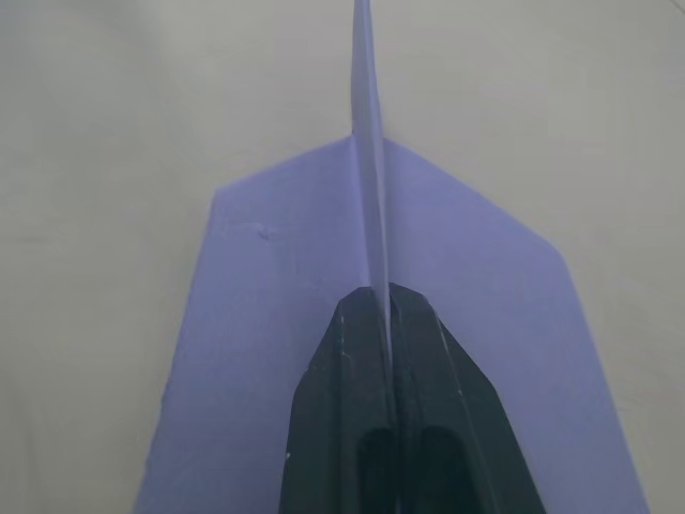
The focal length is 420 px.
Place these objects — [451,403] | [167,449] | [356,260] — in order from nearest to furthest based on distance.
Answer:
[451,403]
[167,449]
[356,260]

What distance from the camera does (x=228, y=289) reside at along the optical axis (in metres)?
0.102

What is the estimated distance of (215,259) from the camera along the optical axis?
0.350 ft

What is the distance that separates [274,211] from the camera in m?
0.117

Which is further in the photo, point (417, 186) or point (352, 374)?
point (417, 186)

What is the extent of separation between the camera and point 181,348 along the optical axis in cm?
9.3

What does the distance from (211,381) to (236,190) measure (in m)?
0.056

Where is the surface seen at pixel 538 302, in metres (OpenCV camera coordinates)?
(0.054, 0.013, 0.114)

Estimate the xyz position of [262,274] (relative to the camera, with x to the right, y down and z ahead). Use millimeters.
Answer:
(-20, 5, 105)

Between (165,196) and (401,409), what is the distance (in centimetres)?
9.0

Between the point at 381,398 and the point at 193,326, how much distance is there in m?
0.053

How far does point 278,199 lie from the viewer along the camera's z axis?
0.394 ft

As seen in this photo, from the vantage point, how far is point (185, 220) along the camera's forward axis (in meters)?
0.113

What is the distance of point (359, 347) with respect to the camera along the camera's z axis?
0.226ft

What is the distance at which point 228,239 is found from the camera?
0.111m

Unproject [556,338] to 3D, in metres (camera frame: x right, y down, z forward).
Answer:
(0.056, 0.022, 0.109)

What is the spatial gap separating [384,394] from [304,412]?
0.012 metres

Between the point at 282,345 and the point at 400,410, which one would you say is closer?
the point at 400,410

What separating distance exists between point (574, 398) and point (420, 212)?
6.2 centimetres

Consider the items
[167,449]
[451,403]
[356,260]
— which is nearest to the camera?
[451,403]

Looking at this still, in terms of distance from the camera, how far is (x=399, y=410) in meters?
0.062

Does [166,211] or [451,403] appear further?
[166,211]

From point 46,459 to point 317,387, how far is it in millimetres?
64
